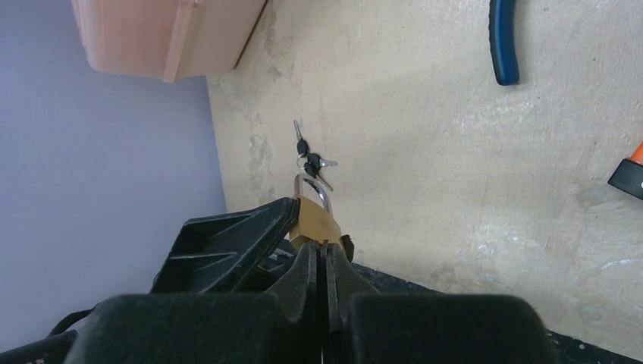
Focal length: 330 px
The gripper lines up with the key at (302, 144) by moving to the left.
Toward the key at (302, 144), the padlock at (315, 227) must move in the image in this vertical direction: up.
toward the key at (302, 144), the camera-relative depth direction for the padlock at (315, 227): farther
